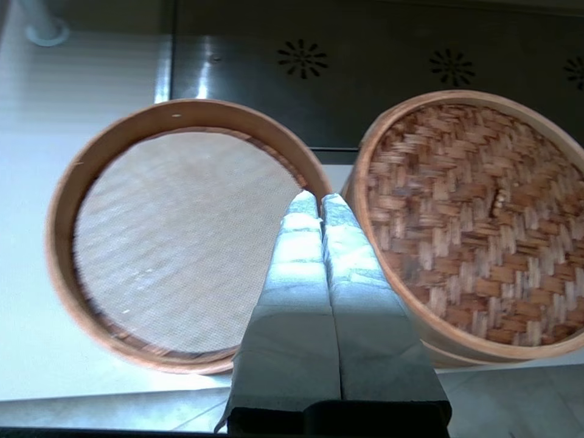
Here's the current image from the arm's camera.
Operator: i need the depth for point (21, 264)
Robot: 0.434 m
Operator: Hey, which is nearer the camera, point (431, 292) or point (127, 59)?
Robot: point (431, 292)
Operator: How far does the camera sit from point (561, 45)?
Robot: 0.695 m
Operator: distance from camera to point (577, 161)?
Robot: 0.423 m
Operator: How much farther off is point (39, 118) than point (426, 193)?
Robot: 0.119 m
